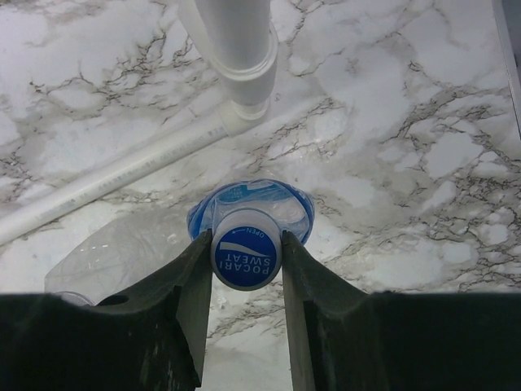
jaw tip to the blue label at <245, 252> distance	19 mm
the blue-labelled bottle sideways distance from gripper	left 1 mm
